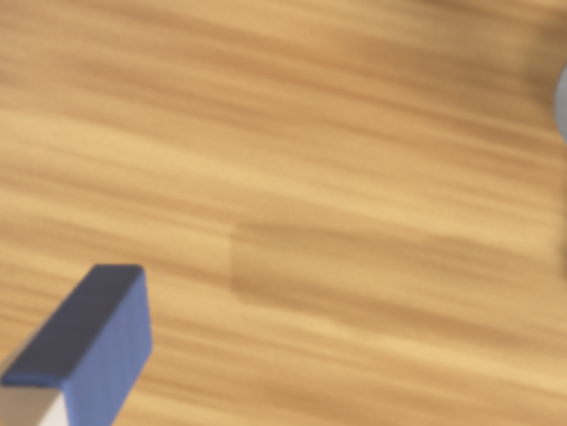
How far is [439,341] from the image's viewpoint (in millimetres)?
150

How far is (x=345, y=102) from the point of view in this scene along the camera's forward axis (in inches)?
5.50

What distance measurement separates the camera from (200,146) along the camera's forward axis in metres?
0.146

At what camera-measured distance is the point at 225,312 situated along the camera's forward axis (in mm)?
155

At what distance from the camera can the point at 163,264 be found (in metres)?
0.154

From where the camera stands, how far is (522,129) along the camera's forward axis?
0.136 metres

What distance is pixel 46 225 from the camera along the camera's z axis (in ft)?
0.511

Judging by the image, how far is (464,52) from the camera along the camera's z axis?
134 millimetres

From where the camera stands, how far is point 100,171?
0.151m
